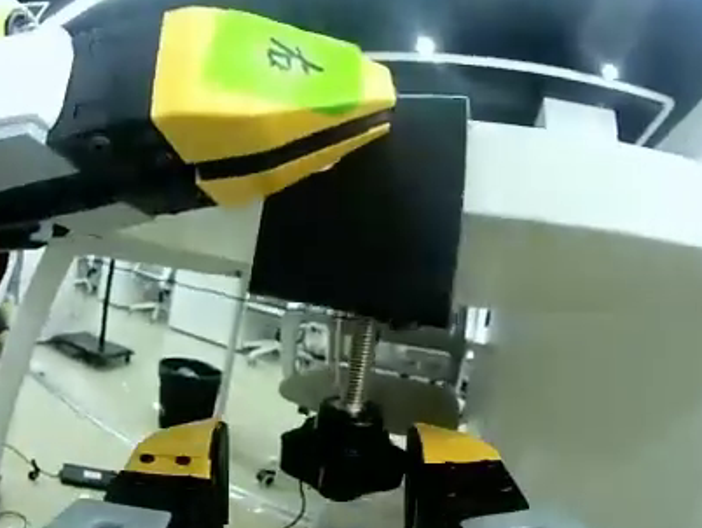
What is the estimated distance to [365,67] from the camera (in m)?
0.068

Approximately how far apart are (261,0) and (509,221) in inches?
130.03

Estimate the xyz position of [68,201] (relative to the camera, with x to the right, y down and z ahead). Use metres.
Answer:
(-0.067, -0.014, 0.068)

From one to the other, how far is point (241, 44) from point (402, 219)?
1.92 inches

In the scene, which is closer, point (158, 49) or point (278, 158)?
point (158, 49)

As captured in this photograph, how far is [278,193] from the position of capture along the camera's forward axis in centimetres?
8.9

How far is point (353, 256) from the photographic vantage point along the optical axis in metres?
0.083

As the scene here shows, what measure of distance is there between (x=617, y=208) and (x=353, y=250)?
0.214 feet

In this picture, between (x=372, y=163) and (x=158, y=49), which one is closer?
(x=158, y=49)

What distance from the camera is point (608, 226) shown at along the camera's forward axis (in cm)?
7.1

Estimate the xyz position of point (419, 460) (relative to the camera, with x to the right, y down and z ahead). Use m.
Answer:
(0.018, 0.049, 0.081)

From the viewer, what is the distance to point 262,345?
2.881 metres

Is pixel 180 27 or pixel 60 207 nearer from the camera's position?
pixel 180 27

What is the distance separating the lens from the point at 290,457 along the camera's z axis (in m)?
0.095

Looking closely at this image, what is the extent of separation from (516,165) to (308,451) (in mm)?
91

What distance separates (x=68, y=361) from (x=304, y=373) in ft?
4.738

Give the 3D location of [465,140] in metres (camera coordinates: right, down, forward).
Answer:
(0.026, -0.028, 0.078)

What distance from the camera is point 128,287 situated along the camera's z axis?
3033mm

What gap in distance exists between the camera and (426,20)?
2.481 meters

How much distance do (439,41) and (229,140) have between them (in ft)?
10.936

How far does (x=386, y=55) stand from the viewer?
9.250 feet
